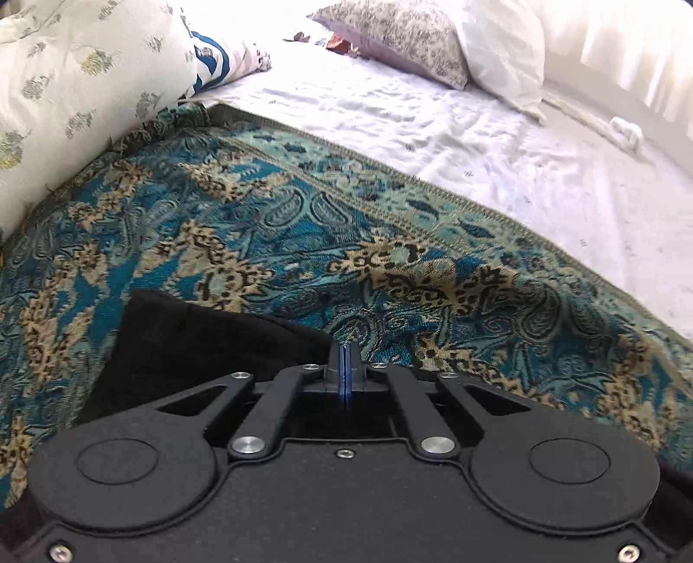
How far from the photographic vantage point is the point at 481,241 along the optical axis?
10.41 inches

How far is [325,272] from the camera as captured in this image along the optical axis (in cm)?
23.0

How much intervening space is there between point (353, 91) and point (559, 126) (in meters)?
0.48

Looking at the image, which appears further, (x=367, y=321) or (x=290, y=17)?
(x=290, y=17)

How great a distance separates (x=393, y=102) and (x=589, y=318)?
0.45 m

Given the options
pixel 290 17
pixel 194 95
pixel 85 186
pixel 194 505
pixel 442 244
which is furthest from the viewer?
pixel 290 17

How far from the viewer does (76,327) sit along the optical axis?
18.5 cm

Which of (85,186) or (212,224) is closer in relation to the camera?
(212,224)

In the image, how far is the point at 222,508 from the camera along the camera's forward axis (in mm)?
41

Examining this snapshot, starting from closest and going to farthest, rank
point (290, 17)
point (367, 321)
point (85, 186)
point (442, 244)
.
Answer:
point (367, 321) < point (442, 244) < point (85, 186) < point (290, 17)

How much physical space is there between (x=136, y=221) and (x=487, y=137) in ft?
1.58

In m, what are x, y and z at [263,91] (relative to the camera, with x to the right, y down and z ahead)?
(-0.149, -0.330, 0.512)

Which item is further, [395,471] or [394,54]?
[394,54]

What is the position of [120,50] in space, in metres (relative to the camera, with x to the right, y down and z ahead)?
(-0.309, -0.305, 0.281)

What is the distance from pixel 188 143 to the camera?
360 millimetres

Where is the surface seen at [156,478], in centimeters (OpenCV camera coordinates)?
(-3.5, 3.9, 4.3)

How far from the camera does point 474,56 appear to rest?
55.8cm

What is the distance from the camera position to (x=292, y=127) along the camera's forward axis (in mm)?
387

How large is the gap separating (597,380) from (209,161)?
0.44 meters

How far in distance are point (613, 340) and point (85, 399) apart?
39.3cm

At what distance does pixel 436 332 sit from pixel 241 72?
0.67 metres

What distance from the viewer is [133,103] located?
1.093ft

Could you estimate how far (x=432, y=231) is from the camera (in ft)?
0.88
